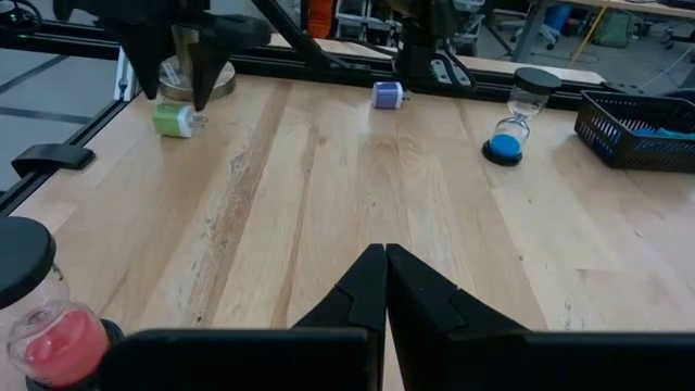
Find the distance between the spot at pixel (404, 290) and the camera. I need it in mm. 79 mm
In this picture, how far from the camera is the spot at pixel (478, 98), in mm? 524 mm
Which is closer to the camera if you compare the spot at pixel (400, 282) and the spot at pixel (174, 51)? The spot at pixel (400, 282)
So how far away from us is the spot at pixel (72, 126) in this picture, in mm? 1671 mm
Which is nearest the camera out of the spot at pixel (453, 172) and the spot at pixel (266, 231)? The spot at pixel (266, 231)
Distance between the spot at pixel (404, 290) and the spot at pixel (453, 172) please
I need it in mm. 325 mm
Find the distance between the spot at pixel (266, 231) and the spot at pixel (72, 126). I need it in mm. 1901 mm
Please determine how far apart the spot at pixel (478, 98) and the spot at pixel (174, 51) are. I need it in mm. 428 mm
